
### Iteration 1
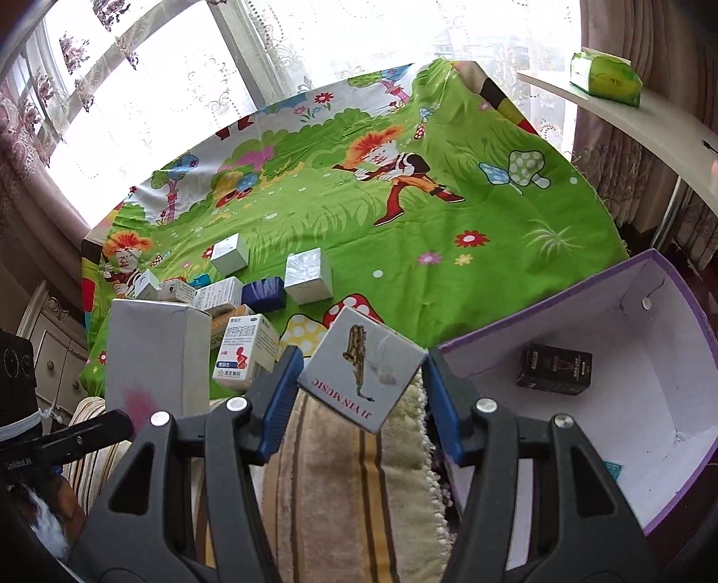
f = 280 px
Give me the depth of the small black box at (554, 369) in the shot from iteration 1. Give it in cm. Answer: 22.4 cm

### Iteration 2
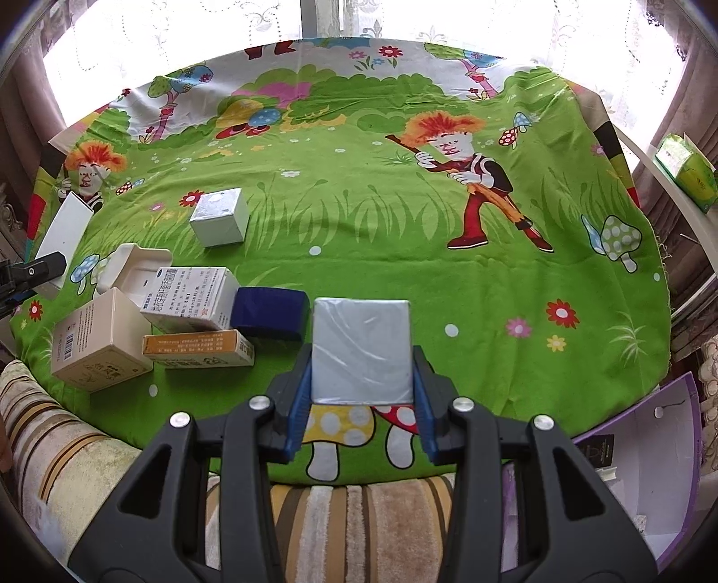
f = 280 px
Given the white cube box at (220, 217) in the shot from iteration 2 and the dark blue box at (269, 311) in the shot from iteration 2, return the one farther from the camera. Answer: The white cube box

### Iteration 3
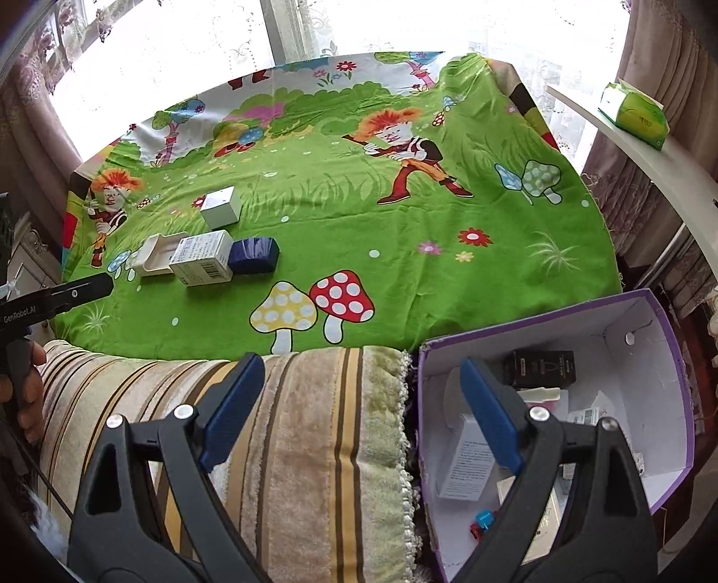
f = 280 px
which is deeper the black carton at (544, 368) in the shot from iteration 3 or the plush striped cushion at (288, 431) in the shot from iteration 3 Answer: The black carton

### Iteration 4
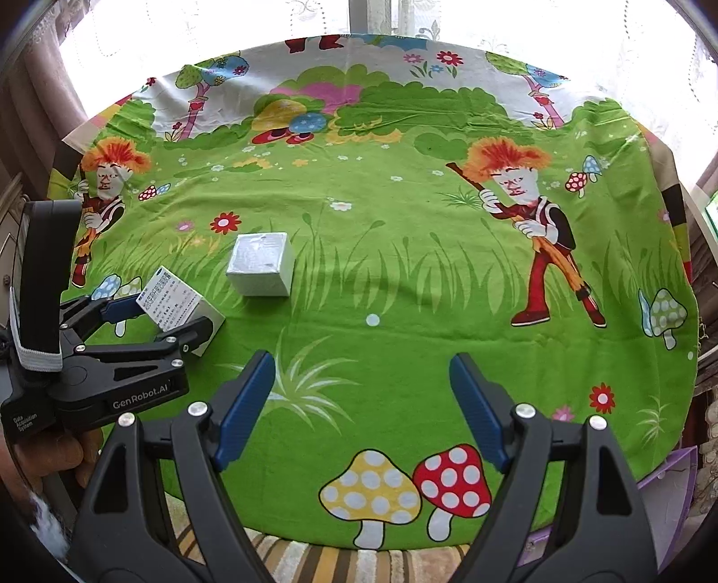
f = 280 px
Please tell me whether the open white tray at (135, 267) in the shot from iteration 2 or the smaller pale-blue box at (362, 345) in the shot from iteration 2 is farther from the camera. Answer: The open white tray
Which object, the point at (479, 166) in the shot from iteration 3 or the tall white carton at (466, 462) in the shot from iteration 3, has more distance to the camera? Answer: The point at (479, 166) in the shot from iteration 3
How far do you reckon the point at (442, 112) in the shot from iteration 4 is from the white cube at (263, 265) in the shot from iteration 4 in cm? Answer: 32.7 cm
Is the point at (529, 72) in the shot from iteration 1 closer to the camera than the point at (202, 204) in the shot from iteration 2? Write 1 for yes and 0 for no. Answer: 0
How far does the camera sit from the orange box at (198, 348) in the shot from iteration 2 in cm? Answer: 14.4 cm
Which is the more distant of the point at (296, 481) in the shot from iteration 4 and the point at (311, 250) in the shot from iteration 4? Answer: The point at (311, 250) in the shot from iteration 4
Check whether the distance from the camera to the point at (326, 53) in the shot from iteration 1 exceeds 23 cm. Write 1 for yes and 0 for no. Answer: 1
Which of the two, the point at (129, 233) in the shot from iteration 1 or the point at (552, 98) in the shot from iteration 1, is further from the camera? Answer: The point at (552, 98) in the shot from iteration 1
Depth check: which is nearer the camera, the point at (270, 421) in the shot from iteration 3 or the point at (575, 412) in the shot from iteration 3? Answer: The point at (270, 421) in the shot from iteration 3
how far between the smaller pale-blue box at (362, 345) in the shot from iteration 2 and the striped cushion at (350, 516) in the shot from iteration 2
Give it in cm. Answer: 8.5 cm
